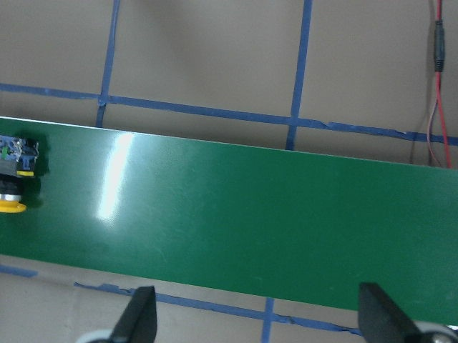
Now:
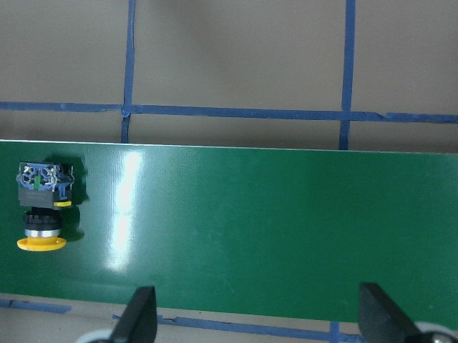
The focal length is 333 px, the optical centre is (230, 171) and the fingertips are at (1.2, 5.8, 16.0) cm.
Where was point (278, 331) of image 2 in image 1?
[220, 308]
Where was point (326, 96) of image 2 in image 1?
[278, 103]
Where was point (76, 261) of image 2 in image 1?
[35, 226]
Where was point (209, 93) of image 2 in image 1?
[176, 91]
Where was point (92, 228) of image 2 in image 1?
[52, 198]
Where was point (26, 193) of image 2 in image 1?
out of view
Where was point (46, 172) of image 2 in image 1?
[12, 144]
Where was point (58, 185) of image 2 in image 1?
[22, 156]
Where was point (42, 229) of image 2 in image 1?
[5, 193]
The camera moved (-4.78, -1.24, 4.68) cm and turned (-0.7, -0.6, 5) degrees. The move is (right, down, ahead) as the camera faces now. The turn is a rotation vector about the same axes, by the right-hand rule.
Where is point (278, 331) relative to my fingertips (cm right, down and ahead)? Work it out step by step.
Match in image 1: (220, 308)
Lens distortion: small
With the camera's turn undone = (220, 308) rotated by (0.7, 0.6, -5) degrees = (235, 303)
Shift in x = 235 - 278 = -43 px
Pixels from centre = 235 - 230 = 5 px
Depth = (focal length * move right - pixels from centre * move ahead) / shift = (333 * (-4.78) - 5 * 4.68) / (-43) = (-1591.74 - 23.4) / (-43) = -1615.14 / (-43) = 37.6 cm
Right of the camera = (x - centre x) * depth / focal length = (278 - 230) * 37.6 / 333 = 5.4 cm
Down from the camera = (y - centre y) * depth / focal length = (331 - 171) * 37.6 / 333 = 18.1 cm
Offset = (right, down, depth) - fingertips = (5.4, 18.1, 37.6) - (1.2, 5.8, 16.0) = (4.2, 12.3, 21.6) cm
Between the fingers? no
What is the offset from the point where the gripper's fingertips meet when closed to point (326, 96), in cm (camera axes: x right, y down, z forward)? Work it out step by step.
Match in image 1: (278, 103)
Lens distortion: small
With the camera's turn undone = (278, 103) rotated by (0.7, 0.6, -5) degrees = (275, 95)
Shift in x = 275 - 326 = -51 px
Pixels from centre = 275 - 230 = 45 px
Depth = (focal length * move right - pixels from centre * move ahead) / shift = (333 * (-4.78) - 45 * 4.68) / (-51) = (-1591.74 - 210.6) / (-51) = -1802.34 / (-51) = 35.3 cm
Right of the camera = (x - centre x) * depth / focal length = (326 - 230) * 35.3 / 333 = 10.2 cm
Down from the camera = (y - centre y) * depth / focal length = (96 - 171) * 35.3 / 333 = -8.0 cm
Offset = (right, down, depth) - fingertips = (10.2, -8.0, 35.3) - (1.2, 5.8, 16.0) = (9.0, -13.8, 19.3) cm
Between the fingers? no
